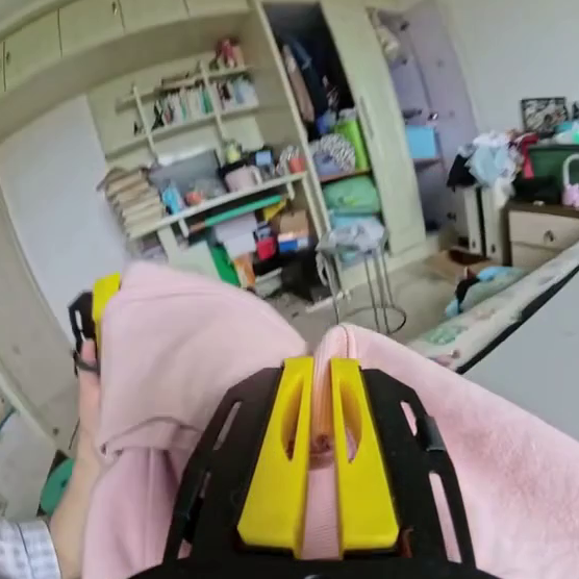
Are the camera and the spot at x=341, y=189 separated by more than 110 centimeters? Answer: Yes.
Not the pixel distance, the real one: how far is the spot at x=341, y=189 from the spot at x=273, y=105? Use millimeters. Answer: 809 millimeters.
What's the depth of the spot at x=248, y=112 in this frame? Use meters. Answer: 2.287 meters.
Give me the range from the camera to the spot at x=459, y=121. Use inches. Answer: 81.0 inches.
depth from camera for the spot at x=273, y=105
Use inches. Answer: 79.9 inches.
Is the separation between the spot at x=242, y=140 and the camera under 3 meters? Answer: Yes.
